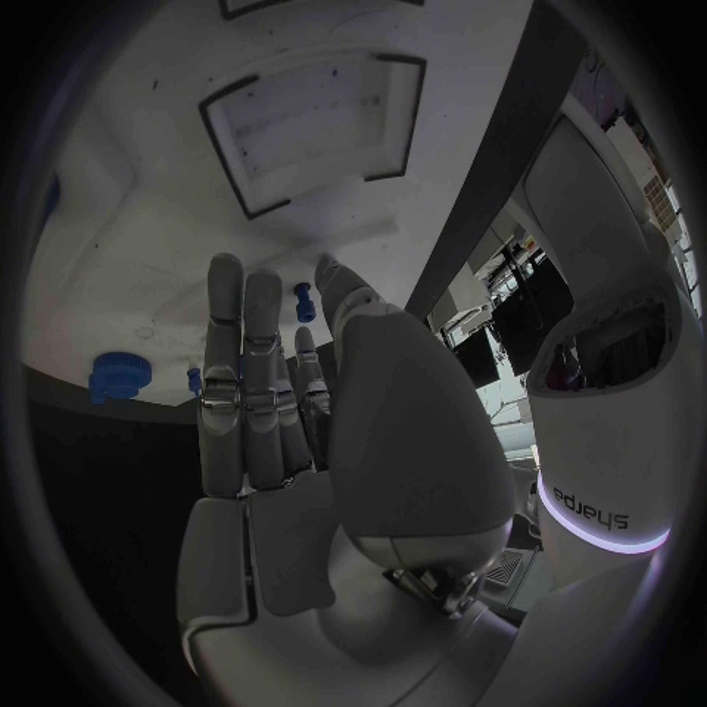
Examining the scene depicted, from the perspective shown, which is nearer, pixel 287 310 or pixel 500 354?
pixel 287 310

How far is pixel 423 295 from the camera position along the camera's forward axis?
0.262 metres

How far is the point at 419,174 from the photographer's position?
91mm

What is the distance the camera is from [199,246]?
7.9 cm

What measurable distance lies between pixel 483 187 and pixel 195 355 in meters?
0.276

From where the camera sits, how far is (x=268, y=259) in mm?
109

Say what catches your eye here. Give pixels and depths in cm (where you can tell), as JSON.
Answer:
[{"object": "small blue peg", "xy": [302, 302], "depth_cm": 12.8}, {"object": "board", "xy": [146, 221]}]

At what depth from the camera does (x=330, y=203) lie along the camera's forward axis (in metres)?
0.094

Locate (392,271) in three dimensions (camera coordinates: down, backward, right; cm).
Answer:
(-5.8, -16.9, 3.9)

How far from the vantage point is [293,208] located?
87 millimetres

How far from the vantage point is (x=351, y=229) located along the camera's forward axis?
0.111 metres

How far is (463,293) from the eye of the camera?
135.4 centimetres

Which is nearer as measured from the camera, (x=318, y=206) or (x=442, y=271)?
(x=318, y=206)

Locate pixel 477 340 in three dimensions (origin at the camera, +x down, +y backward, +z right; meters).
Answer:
(-0.077, -1.413, 1.054)

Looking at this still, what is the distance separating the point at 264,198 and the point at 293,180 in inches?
0.47

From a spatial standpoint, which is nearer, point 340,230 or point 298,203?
point 298,203

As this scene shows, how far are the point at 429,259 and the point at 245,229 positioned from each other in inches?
6.72

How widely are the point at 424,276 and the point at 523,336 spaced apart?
105.4cm
